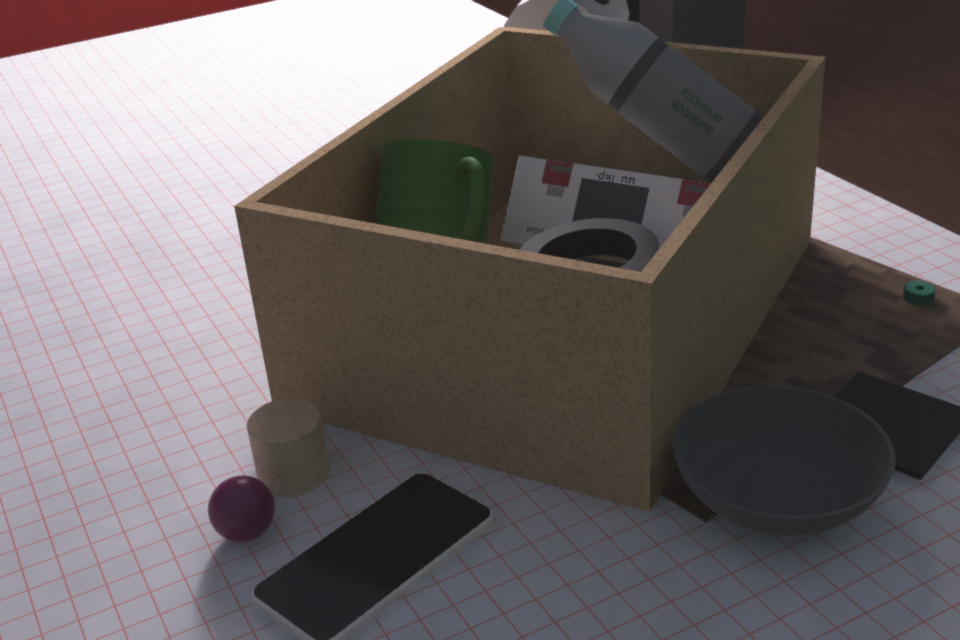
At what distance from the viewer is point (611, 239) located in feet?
3.068

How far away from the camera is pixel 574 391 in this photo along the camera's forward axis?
29.68 inches

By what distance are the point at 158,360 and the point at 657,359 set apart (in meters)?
0.448

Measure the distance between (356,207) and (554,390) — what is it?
26.0cm

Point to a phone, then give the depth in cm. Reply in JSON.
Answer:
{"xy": [372, 559], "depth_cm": 74.5}

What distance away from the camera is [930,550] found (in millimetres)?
730

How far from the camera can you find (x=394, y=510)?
78.4 centimetres

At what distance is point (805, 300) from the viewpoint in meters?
0.985

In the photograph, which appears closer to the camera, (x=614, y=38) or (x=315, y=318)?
(x=315, y=318)

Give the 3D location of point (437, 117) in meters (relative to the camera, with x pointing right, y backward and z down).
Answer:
(-0.036, -1.020, -0.172)

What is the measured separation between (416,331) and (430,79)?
0.295 m

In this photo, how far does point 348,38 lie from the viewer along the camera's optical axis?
1.667m

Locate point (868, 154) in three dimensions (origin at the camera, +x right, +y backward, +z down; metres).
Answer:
(0.948, -2.928, -0.404)

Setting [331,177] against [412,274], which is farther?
[331,177]

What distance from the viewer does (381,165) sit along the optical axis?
92.5cm

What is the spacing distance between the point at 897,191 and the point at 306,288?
222.1 cm

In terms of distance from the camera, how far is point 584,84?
1088 mm

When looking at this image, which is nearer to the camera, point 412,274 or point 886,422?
point 412,274

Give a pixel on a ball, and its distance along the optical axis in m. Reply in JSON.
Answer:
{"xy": [241, 508], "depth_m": 0.755}
